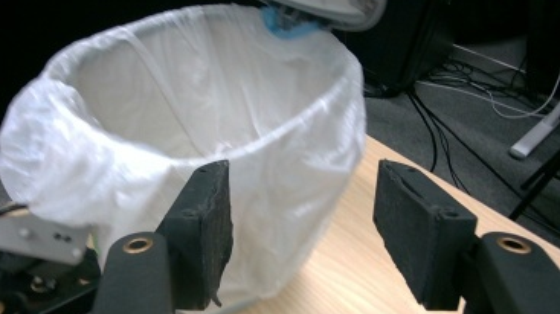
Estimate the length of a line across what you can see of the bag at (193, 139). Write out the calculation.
True size: about 22.0 cm
Endpoints: (36, 79), (338, 195)
Size in the image = sqrt((338 - 36)^2 + (195 - 79)^2) = 324 px
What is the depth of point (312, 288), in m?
0.373
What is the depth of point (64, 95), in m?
0.200
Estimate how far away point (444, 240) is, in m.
0.070
